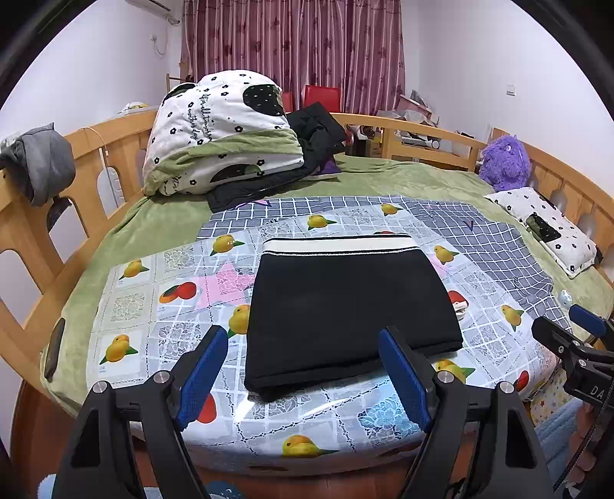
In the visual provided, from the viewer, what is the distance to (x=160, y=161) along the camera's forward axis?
26.60 inches

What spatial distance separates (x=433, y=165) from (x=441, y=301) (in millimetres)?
1215

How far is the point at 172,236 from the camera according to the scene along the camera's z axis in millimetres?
586

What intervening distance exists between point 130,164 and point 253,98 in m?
0.540

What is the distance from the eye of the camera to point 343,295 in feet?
1.187

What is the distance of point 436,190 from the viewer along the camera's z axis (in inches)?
34.75

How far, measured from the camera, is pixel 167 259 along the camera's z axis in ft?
1.644

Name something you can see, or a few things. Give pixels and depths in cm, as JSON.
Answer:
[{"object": "fruit-print plastic sheet", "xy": [154, 319], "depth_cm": 36.4}, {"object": "black pants", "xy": [345, 307], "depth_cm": 34.5}, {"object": "folded quilt", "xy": [223, 131], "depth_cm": 65.2}]

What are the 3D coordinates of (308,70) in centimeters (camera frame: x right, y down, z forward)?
(5.7, -196.4, 175.8)

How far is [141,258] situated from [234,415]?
45.9cm

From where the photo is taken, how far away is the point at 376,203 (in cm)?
72.8

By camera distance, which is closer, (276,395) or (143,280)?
(276,395)

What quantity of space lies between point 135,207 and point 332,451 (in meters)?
0.950

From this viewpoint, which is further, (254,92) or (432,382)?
(254,92)

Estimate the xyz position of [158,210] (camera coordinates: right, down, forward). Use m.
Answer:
(-0.525, -0.205, 0.728)

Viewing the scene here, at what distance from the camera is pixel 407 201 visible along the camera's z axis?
74.1 centimetres

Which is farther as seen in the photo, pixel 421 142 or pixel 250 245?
pixel 421 142

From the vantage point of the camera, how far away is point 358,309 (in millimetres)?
341
